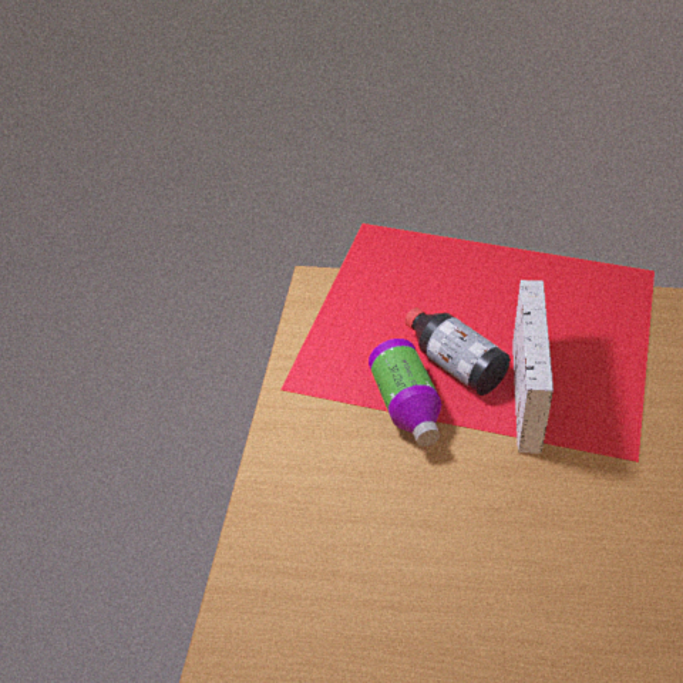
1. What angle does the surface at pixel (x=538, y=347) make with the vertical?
90°
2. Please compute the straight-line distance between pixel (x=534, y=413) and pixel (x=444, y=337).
17.6 cm
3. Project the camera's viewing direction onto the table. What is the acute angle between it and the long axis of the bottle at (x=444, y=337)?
38°
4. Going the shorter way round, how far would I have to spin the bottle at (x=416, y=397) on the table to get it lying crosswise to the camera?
75°
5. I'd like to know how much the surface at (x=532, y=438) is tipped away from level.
90°
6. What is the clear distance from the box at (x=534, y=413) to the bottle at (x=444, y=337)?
0.8 cm
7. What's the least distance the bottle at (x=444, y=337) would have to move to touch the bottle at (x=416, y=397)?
1.1 cm
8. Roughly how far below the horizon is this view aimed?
45°
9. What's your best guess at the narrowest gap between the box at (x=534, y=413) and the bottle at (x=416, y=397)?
9.7 cm
